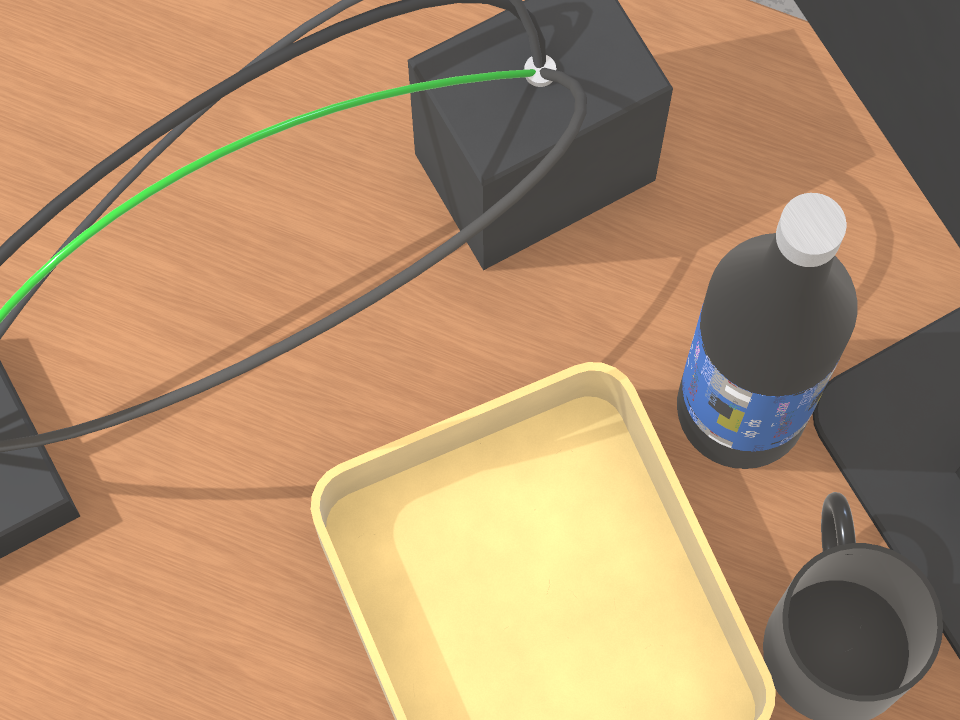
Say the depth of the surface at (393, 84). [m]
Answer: 1.38m.
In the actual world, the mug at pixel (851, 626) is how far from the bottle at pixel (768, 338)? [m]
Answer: 0.24m.
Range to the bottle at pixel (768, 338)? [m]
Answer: 1.11m.
